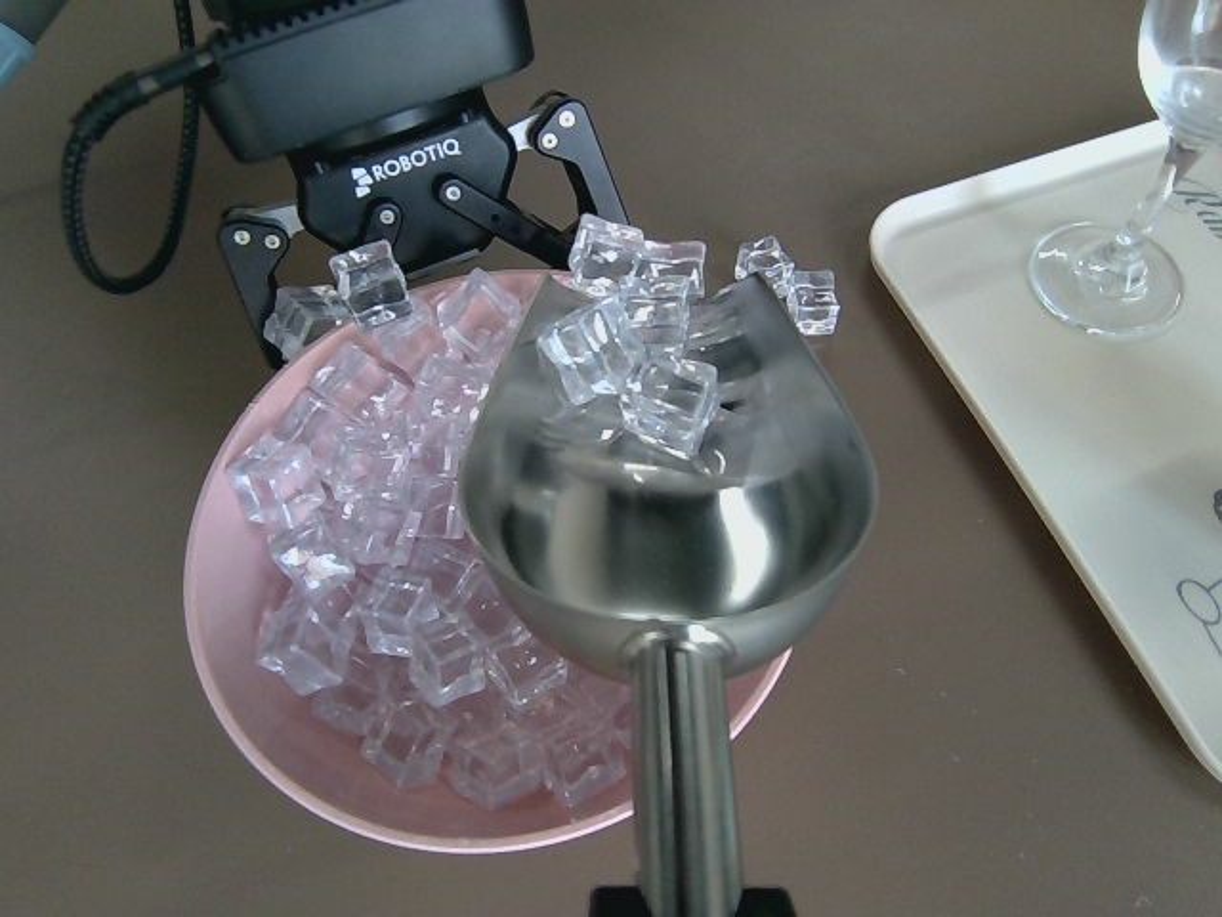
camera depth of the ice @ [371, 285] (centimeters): 30.4
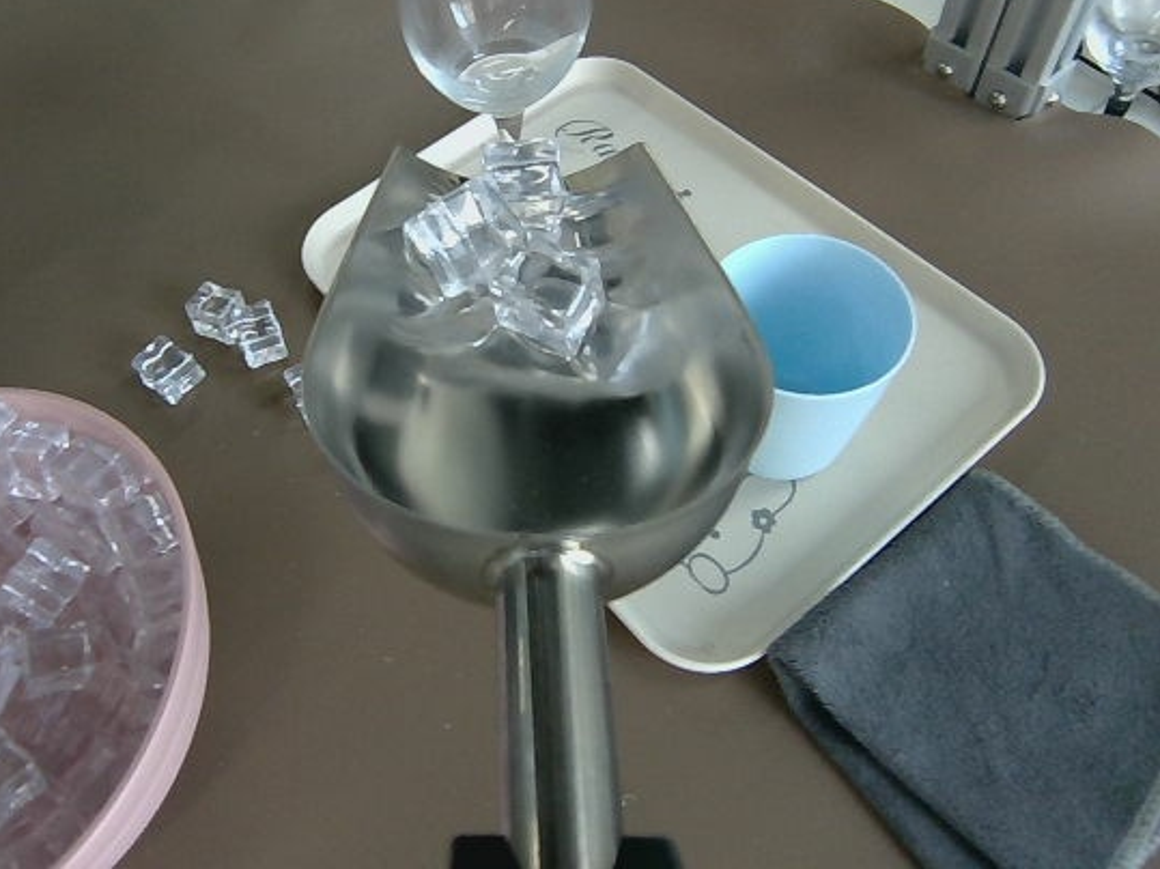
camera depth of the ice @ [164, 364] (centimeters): 48.3
